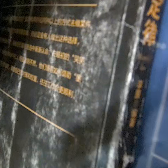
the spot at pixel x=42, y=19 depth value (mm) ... 121
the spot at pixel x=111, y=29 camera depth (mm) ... 87
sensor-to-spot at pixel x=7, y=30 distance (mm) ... 153
